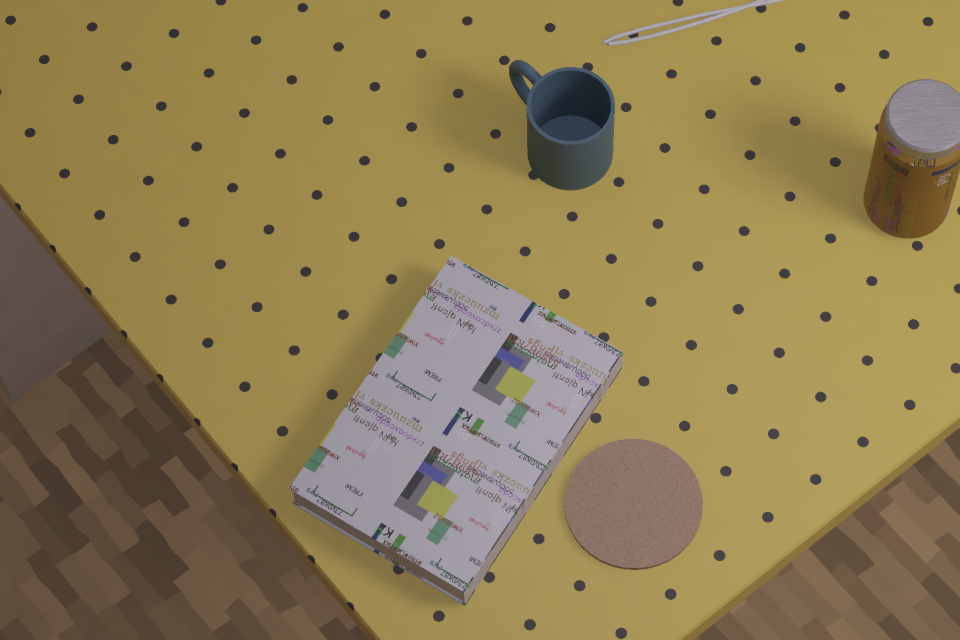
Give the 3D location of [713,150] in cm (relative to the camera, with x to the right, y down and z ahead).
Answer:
(18.2, -13.2, 222.1)

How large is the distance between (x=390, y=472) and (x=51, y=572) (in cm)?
95.3

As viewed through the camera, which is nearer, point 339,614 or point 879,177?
point 879,177

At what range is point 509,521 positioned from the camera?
2066 millimetres

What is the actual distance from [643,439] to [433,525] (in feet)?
0.574

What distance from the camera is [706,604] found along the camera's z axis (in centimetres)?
206.7

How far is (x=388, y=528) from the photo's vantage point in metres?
2.065

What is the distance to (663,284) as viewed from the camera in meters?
2.174

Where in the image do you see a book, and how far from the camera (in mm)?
(457, 429), 2095 mm

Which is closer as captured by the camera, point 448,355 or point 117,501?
point 448,355

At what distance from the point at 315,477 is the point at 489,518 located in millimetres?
132

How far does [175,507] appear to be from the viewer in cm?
297.1

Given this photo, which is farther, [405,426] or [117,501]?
[117,501]

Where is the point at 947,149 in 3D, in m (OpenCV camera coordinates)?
(0.338, -0.123, 2.058)

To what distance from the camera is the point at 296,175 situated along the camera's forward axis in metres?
2.220

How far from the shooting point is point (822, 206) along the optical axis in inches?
86.56

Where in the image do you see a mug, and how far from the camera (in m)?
[566, 124], 2.229 m

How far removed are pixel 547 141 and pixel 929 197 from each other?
0.289 m

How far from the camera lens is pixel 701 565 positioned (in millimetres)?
2079
